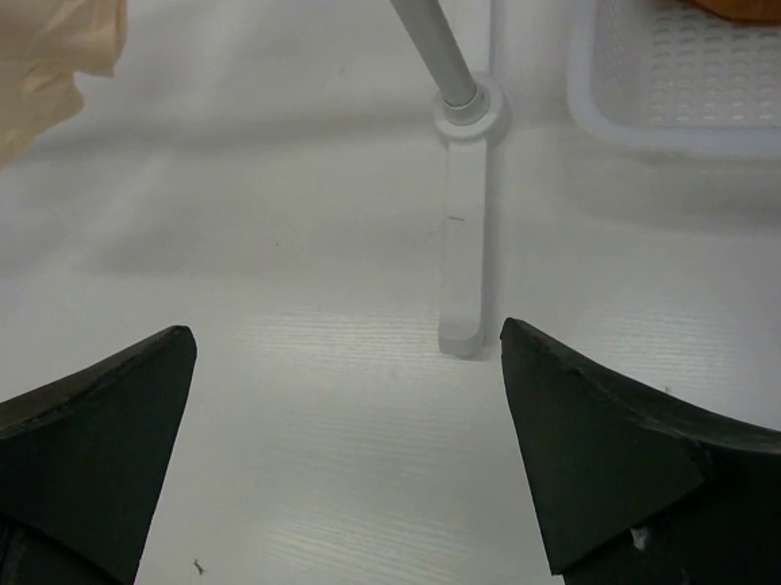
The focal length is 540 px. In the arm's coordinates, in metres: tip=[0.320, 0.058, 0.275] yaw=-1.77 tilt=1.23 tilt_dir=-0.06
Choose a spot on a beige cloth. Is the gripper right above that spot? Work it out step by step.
Beige cloth: at (27, 10)
Going straight down, the gripper lands at: (496, 398)
Error right in the picture ≈ -0.267 m
Error up in the picture ≈ 0.260 m
Picture right, in the arm's axes = (cos(yaw), sin(yaw)) = (cos(-1.77), sin(-1.77)) = (-0.198, -0.980)
Picture up, in the arm's axes = (-sin(yaw), cos(yaw)) = (0.980, -0.198)
Move = error right × picture right + error up × picture up = -0.267 × (-0.198, -0.980) + 0.260 × (0.980, -0.198) = (0.308, 0.210) m
Goal = tip + move = (0.320, 0.058) + (0.308, 0.210) = (0.628, 0.268) m
Length of the move = √(0.308² + 0.210²) = 0.373 m
Lined up (within 0.02 m)? 0.373 ≥ 0.02, so no
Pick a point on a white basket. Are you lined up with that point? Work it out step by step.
White basket: at (666, 77)
Going straight down, the gripper lands at: (496, 398)
Error right in the picture ≈ 0.141 m
Error up in the picture ≈ 0.212 m
Picture right, in the arm's axes = (cos(yaw), sin(yaw)) = (cos(-1.77), sin(-1.77)) = (-0.198, -0.980)
Picture up, in the arm's axes = (-sin(yaw), cos(yaw)) = (0.980, -0.198)
Move = error right × picture right + error up × picture up = 0.141 × (-0.198, -0.980) + 0.212 × (0.980, -0.198) = (0.180, -0.180) m
Goal = tip + move = (0.320, 0.058) + (0.180, -0.180) = (0.500, -0.122) m
Length of the move = √(0.180² + (-0.180)²) = 0.255 m
Lined up (within 0.02 m)? 0.255 ≥ 0.02, so no
